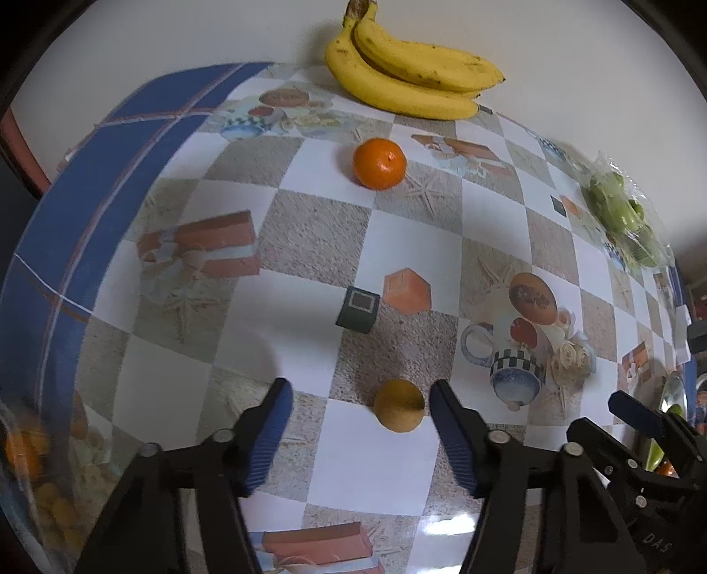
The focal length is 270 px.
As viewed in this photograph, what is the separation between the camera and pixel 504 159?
0.222 meters

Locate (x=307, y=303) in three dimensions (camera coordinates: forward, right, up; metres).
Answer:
(0.148, -0.028, 0.004)

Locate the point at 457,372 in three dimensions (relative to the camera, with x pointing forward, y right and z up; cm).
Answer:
(14.9, 5.8, -3.6)

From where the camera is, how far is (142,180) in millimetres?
160

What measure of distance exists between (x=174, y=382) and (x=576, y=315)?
297 mm

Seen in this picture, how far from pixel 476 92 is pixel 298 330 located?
0.319 m

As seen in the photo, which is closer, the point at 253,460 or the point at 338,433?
the point at 253,460

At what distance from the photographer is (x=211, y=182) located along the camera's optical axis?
0.540 feet

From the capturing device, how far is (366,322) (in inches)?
5.89

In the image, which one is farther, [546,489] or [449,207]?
[449,207]

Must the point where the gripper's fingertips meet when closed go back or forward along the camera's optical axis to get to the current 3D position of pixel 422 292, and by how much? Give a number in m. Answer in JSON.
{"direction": "forward", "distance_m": 0.030}

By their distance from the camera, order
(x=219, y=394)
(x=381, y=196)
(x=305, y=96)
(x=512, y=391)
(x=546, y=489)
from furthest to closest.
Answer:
(x=305, y=96) > (x=381, y=196) > (x=512, y=391) > (x=219, y=394) > (x=546, y=489)

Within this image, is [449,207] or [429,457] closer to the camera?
[429,457]

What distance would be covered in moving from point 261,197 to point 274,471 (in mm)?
169

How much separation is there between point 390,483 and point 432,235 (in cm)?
15.6

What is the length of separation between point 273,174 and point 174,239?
8.4cm

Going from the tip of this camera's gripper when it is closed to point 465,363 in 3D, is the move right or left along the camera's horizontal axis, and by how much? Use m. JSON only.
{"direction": "right", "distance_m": 0.064}

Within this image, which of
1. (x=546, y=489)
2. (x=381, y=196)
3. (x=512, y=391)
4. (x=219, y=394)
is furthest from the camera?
(x=381, y=196)

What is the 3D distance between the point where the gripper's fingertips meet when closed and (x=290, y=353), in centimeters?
3.9

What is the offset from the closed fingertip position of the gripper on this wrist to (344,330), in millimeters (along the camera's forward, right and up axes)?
(16, -7, 24)

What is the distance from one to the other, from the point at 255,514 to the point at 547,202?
348mm

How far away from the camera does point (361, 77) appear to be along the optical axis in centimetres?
18.7

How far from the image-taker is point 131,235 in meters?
0.144

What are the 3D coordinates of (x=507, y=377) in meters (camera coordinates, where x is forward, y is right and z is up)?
(0.152, 0.095, -0.043)

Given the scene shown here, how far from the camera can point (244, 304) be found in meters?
0.143

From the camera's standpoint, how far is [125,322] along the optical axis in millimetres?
127

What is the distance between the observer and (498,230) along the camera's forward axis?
18.5 cm
